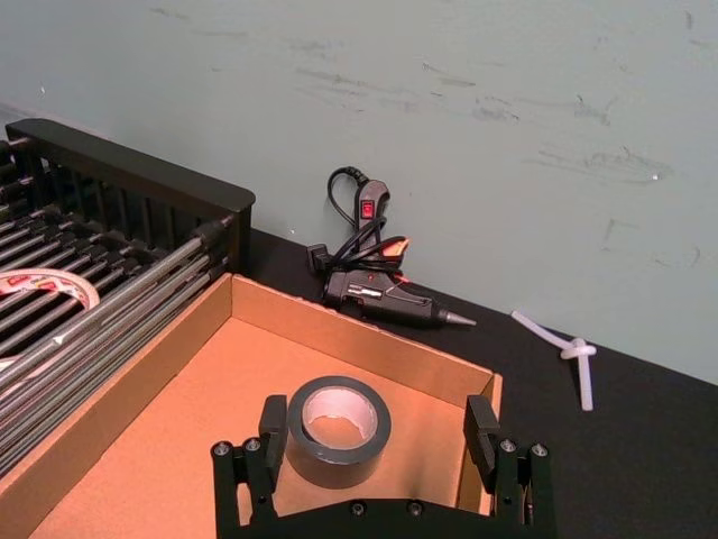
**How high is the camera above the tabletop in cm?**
The camera is at 24.6 cm.

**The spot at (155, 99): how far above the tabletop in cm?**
It's 9.9 cm up.

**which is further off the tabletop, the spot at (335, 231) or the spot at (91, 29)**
It's the spot at (91, 29).

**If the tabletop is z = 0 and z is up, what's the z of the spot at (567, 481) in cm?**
Its height is 0.0 cm.

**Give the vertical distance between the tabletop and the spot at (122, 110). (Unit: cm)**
Its height is 7.8 cm.

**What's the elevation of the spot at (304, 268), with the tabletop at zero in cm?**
It's 0.0 cm up.

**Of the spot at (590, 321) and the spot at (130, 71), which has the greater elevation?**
It's the spot at (130, 71).

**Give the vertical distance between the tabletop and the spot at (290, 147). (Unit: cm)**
Its height is 9.3 cm.

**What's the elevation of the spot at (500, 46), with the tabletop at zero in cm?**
It's 20.4 cm up.

